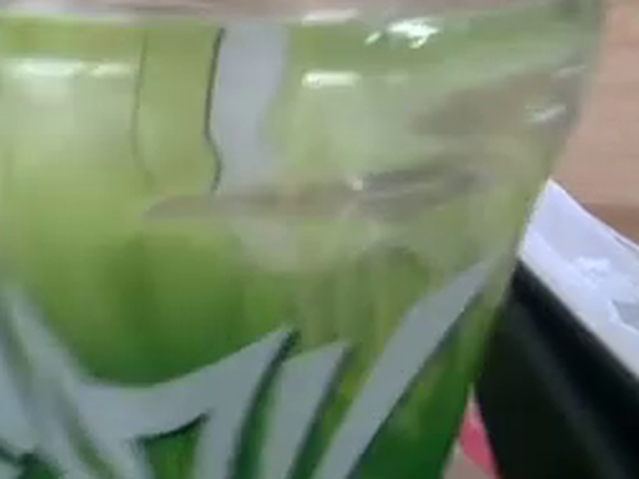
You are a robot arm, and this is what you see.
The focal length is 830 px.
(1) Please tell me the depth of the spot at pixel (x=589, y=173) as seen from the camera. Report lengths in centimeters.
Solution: roughly 39.9 centimeters
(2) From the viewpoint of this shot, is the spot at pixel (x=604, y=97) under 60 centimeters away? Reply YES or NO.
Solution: YES
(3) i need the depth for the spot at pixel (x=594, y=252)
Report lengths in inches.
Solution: roughly 8.2 inches
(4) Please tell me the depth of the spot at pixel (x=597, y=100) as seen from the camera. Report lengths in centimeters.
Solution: roughly 38.3 centimeters
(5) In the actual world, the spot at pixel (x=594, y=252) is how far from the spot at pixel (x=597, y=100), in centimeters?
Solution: roughly 19.2 centimeters
